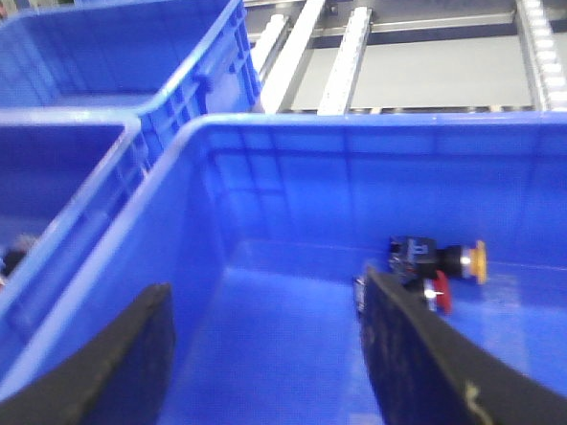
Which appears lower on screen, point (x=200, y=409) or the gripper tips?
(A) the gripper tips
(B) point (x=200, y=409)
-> B
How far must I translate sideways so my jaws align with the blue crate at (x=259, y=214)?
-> left: 0.4 cm
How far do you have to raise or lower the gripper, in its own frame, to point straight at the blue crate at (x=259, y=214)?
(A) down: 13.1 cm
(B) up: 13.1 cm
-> A
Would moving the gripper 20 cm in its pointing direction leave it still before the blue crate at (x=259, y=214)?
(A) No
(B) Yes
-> B
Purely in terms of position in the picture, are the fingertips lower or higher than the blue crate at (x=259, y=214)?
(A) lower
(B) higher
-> A
